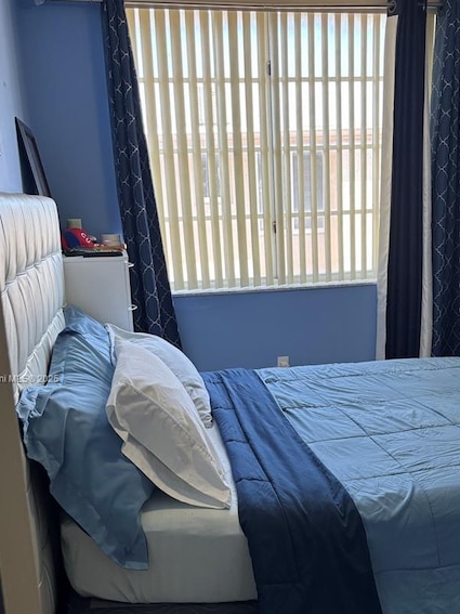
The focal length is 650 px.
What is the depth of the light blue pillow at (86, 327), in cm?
264.6
